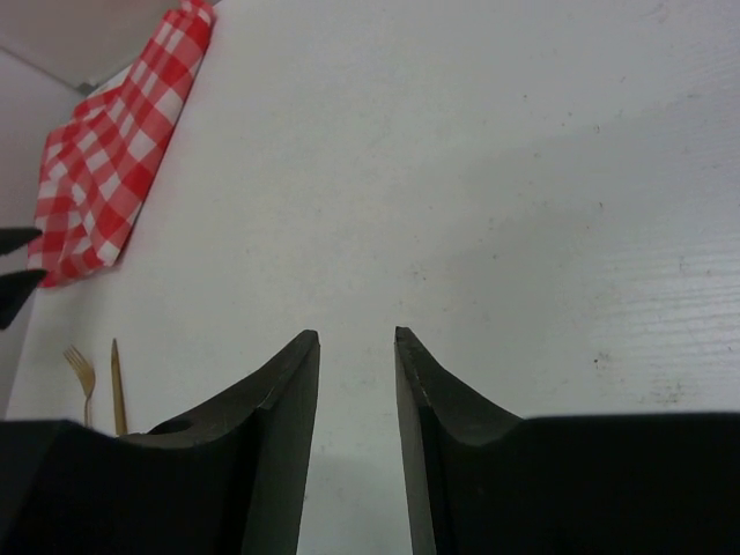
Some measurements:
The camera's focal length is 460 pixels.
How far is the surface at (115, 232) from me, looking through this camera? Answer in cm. Estimated at 49.7 centimeters.
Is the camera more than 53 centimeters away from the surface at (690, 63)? no
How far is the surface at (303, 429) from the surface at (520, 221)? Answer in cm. About 18.6 centimeters, straight-line.
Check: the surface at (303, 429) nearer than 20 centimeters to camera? yes
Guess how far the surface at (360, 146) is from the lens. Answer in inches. 13.2 inches or so.
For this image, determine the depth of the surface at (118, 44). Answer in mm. 658 millimeters from the camera.
